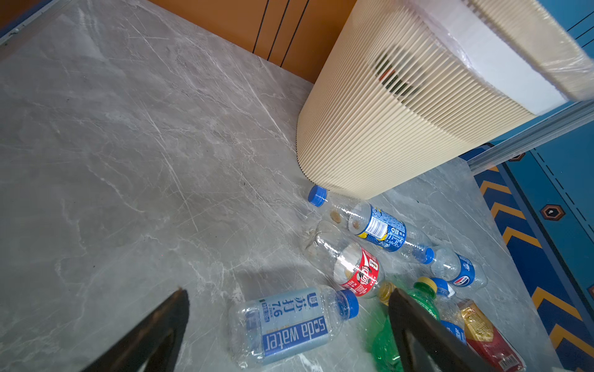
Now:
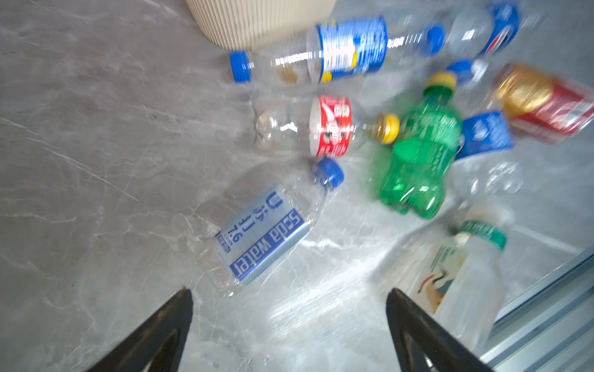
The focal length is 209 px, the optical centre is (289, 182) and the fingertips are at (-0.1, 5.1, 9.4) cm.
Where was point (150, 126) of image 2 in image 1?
[238, 187]
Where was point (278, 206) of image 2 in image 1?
[314, 307]
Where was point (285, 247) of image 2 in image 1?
[306, 347]
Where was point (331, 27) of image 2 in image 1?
[378, 210]
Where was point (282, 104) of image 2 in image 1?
[339, 235]
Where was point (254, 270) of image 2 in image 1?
[278, 353]
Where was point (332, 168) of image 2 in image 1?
[352, 300]
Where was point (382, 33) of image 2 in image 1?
[403, 233]
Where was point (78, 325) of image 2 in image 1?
[63, 312]
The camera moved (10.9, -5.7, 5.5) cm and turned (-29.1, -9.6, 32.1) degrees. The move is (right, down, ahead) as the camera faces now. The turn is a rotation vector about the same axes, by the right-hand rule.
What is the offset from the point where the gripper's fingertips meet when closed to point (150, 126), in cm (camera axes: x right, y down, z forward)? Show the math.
Match in image 1: (238, 187)
Lens distortion: small
With the camera's turn undone = (238, 187) rotated by (29.1, 9.6, -32.1) degrees = (250, 100)
Shift in x = 250 - 150 = 100 px
Pixels from centre = 250 - 289 = -39 px
Depth = (focal length · move right - pixels from centre · move ahead) / shift = (209 · 10.9 - (-39) · 5.5) / 100 = (2278.1 - (-214.5)) / 100 = 2492.6 / 100 = 24.9 cm
Right of the camera ≈ -16.6 cm
Down from the camera ≈ -6.3 cm
From the fingertips = (right, down, depth) - fingertips = (-16.6, -6.3, 24.9) - (-0.1, 5.1, 9.4) = (-16.5, -11.4, 15.5) cm
Between the fingers? no
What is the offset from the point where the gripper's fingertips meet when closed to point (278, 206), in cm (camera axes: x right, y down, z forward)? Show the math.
Match in image 1: (314, 307)
Lens distortion: small
With the camera's turn undone = (314, 307) rotated by (29.1, 9.6, -32.1) degrees = (375, 158)
Shift in x = 375 - 278 = 97 px
Pixels from centre = 375 - 289 = 86 px
Depth = (focal length · move right - pixels from centre · move ahead) / shift = (209 · 10.9 - 86 · 5.5) / 97 = (2278.1 - 473) / 97 = 1805.1 / 97 = 18.6 cm
Right of the camera = (x - centre x) · depth / focal length = (278 - 289) · 18.6 / 209 = -1.0 cm
Down from the camera = (y - centre y) · depth / focal length = (206 - 182) · 18.6 / 209 = 2.1 cm
From the fingertips = (right, down, depth) - fingertips = (-1.0, 2.1, 18.6) - (-0.1, 5.1, 9.4) = (-0.9, -3.0, 9.2) cm
Between the fingers? no
